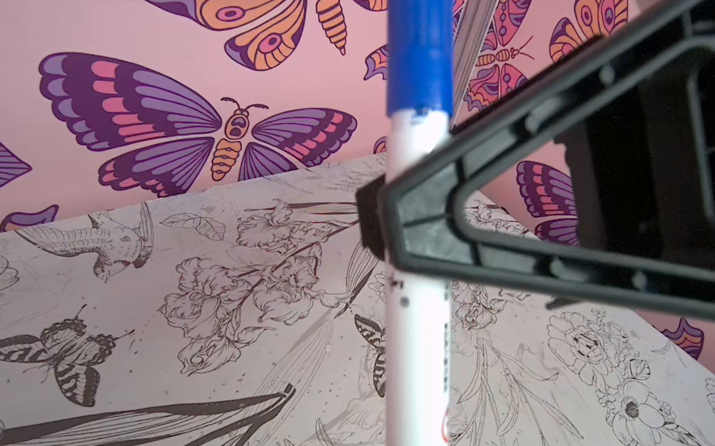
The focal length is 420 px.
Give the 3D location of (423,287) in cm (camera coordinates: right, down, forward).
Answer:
(1.3, 1.2, 8.1)

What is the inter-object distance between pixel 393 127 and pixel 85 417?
1.142ft

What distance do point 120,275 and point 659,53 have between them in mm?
456

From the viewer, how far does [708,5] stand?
0.229ft

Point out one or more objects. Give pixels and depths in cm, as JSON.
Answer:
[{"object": "pen", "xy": [416, 348], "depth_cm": 8.2}]

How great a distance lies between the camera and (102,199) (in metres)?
0.499

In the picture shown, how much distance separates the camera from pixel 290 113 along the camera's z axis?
1.932 feet

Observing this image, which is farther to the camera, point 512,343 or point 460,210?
point 512,343

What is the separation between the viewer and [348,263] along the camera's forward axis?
19.98 inches

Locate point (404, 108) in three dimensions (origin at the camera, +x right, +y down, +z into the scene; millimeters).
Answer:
(10, -21, 82)

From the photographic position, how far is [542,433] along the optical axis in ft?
1.242

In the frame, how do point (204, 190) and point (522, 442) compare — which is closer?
point (522, 442)

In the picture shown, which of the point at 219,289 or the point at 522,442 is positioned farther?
the point at 219,289

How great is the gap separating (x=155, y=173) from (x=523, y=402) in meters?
0.468

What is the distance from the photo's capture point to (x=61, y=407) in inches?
12.96

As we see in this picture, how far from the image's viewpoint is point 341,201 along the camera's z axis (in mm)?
598

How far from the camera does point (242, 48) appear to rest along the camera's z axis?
50.5 centimetres
